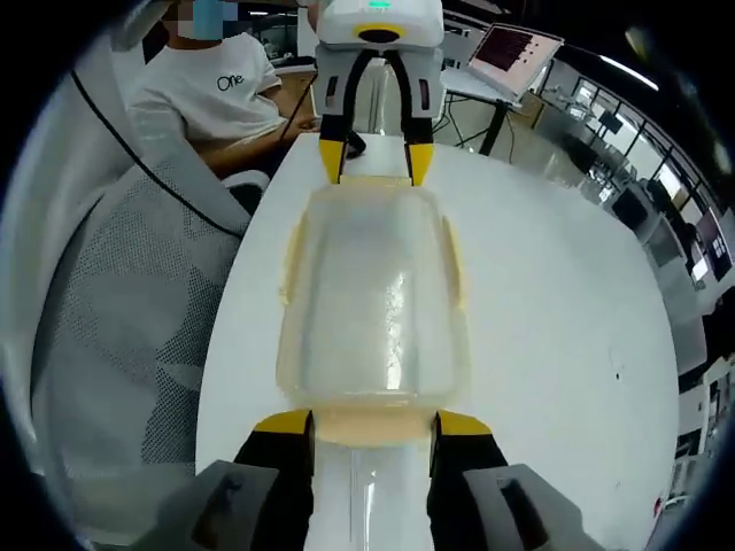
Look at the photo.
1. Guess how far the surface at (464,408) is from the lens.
20.7 centimetres
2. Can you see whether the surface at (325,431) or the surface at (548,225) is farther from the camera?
The surface at (548,225)
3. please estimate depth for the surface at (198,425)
17.2 centimetres
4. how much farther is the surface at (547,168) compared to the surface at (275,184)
190.7 centimetres
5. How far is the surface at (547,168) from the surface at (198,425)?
374.1 centimetres
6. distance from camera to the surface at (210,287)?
25.6 centimetres
